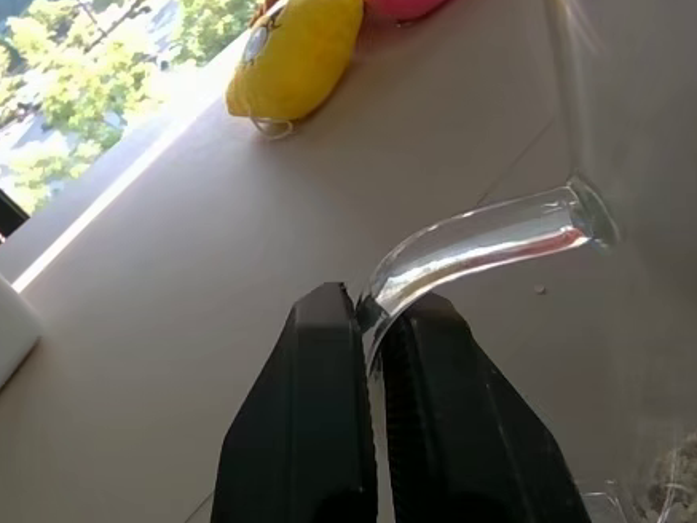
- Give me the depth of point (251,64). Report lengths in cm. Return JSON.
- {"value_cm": 36.7}
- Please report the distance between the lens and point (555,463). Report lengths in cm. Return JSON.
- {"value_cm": 6.7}
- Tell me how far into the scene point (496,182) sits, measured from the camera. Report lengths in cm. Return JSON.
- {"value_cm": 23.2}
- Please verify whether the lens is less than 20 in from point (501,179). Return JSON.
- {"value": true}
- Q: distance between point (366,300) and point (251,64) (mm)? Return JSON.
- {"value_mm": 306}
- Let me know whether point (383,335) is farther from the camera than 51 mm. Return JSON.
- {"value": true}
